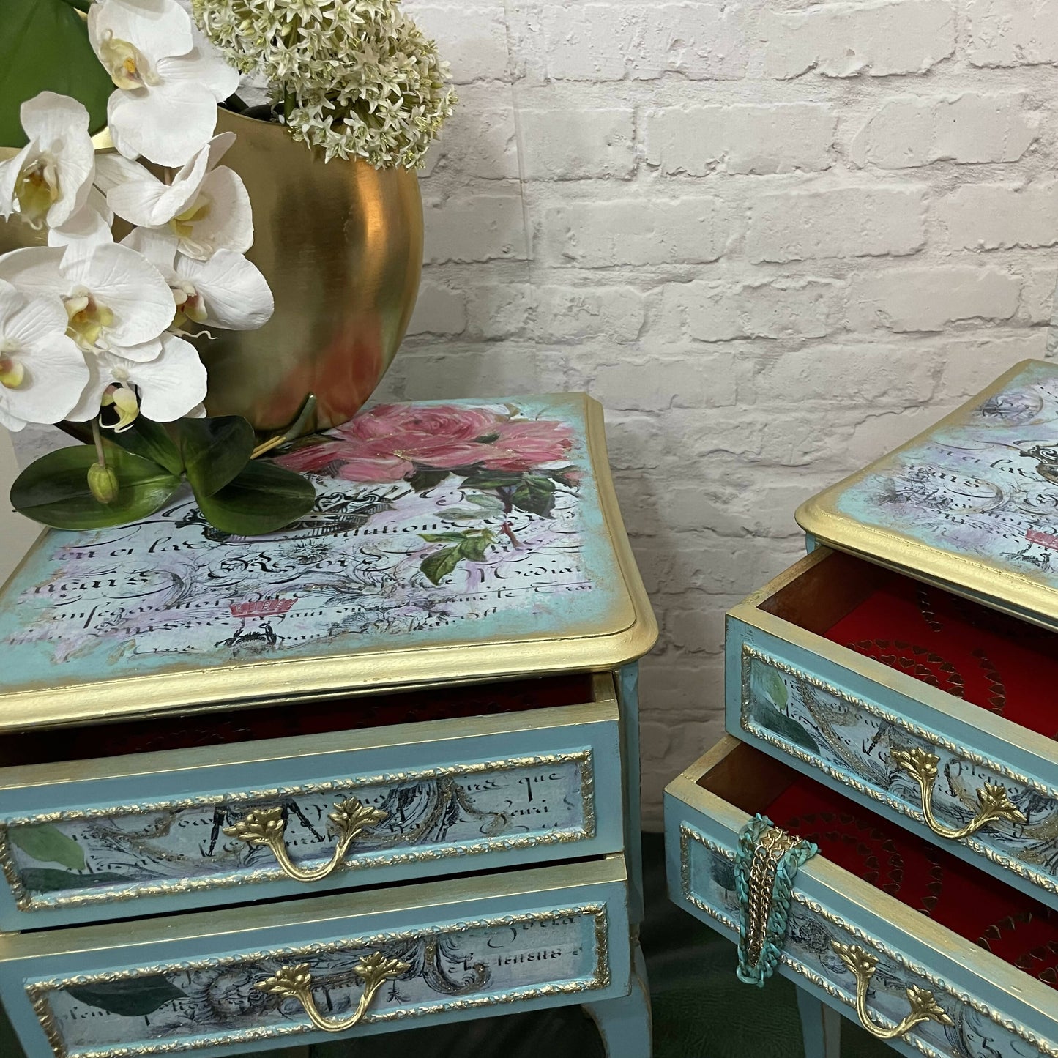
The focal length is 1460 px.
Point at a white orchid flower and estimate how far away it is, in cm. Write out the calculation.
Position in the image: (184, 200)
Edge pixels: (97, 176), (253, 219)
Span in the image = √((253 − 97)² + (219 − 176)²) = 162 px
Physical span ≈ 9.3 cm
Distance = focal length × physical span / span in the image = 1460 × 9.3 / 162 = 83.8 cm
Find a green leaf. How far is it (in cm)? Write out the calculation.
Position in the image: (74, 495)
Edge pixels: (11, 493), (178, 485)
Span in the image = √((178 − 11)² + (493 − 485)²) = 167 px
Physical span ≈ 10.9 cm
Distance = focal length × physical span / span in the image = 1460 × 10.9 / 167 = 95.3 cm
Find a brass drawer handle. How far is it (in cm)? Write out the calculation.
Position in the image: (277, 826)
Edge pixels: (225, 832), (387, 816)
Span in the image = √((387 − 225)² + (832 − 816)²) = 163 px
Physical span ≈ 9.4 cm
Distance = focal length × physical span / span in the image = 1460 × 9.4 / 163 = 84.2 cm
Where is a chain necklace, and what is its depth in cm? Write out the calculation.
Position in the image: (765, 893)
Edge pixels: (756, 984), (769, 819)
Span in the image = √((769 − 756)² + (984 − 819)²) = 166 px
Physical span ≈ 10.1 cm
Distance = focal length × physical span / span in the image = 1460 × 10.1 / 166 = 88.8 cm
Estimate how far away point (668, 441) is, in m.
1.31
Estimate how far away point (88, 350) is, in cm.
83.7
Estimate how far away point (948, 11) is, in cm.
112.0
